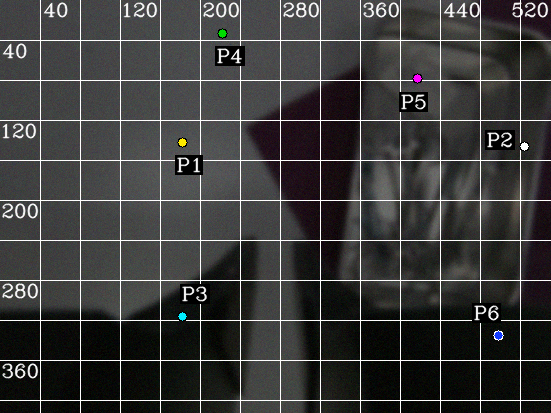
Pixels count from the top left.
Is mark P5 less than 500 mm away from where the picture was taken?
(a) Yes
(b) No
a
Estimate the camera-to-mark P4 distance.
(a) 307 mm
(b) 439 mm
a
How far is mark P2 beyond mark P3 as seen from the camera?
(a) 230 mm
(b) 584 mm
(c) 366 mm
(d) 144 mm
a
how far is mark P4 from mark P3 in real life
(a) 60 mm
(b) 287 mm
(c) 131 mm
b
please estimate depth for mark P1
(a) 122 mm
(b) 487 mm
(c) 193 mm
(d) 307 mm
d
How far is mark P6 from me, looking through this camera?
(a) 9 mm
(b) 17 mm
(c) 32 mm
c
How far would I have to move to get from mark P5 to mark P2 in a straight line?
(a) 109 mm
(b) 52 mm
a
